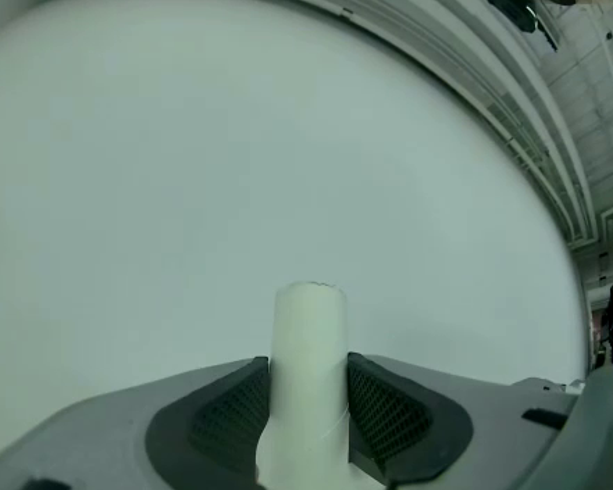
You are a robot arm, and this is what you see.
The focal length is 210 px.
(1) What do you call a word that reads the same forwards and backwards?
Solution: A palindrome
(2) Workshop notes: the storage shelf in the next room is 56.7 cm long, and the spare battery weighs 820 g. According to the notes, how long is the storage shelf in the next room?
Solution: The storage shelf is 56.7 cm long.
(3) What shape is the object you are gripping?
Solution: Cylindrical
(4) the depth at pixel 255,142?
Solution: 12 inches.
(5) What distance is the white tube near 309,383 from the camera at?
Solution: 4 inches.
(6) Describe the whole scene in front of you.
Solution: My two gripper fingers, with dark textured pads, are holding a pale cylindrical object upright in the frame. Behind it is a large, plain white surface that fills most of the view. Past its curved-looking edge on the right, there are pale rails and part of a cluttered room.
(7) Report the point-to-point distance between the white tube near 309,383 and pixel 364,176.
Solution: 14 inches.
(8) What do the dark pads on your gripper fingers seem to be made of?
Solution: Rubber or soft plastic
